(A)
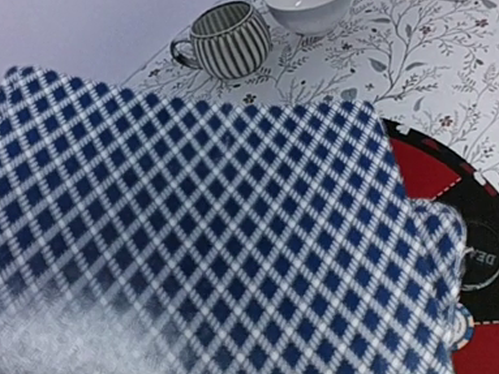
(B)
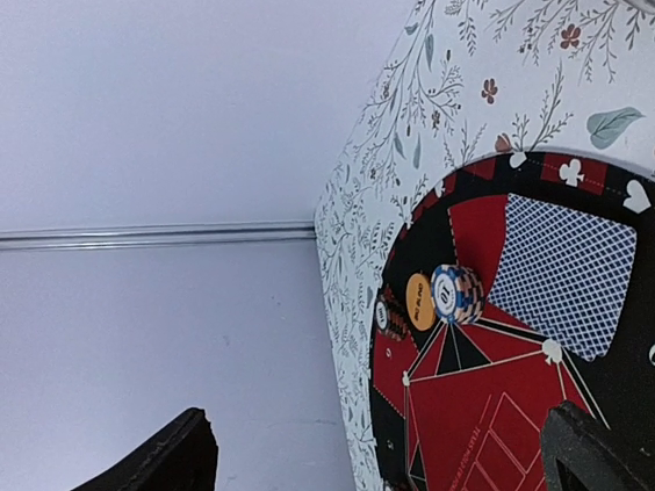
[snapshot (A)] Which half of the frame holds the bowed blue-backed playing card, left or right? left
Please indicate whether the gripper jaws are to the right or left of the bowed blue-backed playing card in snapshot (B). left
